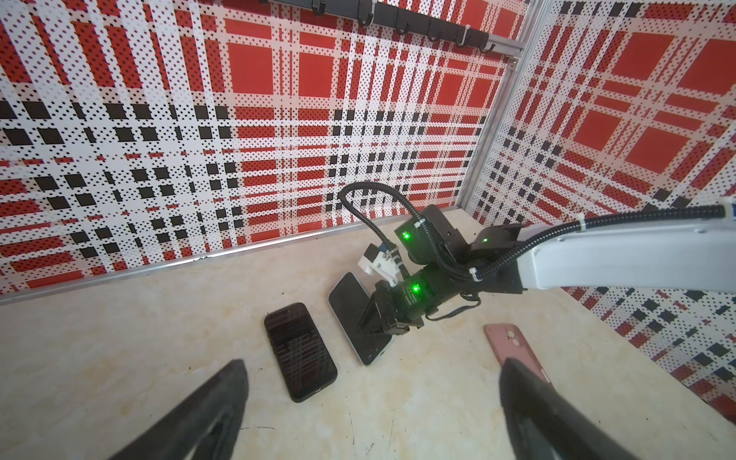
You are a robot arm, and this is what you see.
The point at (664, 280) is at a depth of 22 centimetres.
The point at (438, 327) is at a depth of 51 centimetres.
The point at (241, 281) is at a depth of 52 centimetres.
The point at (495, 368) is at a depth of 46 centimetres.
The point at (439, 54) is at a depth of 60 centimetres.
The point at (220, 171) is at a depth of 52 centimetres.
